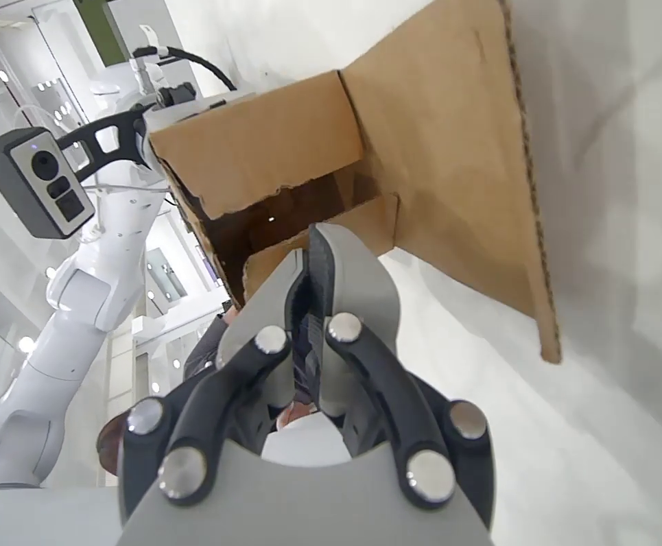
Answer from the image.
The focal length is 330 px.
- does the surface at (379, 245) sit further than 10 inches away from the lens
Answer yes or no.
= No.
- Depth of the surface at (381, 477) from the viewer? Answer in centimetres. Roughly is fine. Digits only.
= 6
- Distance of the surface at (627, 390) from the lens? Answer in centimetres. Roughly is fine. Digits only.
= 7
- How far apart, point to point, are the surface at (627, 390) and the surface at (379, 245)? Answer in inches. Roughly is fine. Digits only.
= 4
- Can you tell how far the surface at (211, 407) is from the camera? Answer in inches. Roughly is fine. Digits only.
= 3
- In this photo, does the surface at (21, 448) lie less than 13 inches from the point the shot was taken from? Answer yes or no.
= No.
